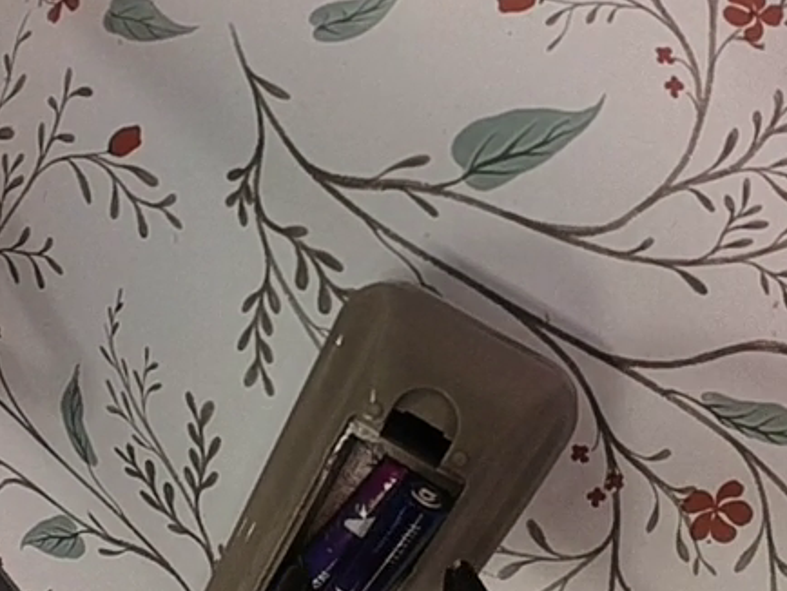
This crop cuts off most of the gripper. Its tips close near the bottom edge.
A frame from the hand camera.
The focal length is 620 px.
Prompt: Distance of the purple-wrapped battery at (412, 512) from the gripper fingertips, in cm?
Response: about 1.6cm

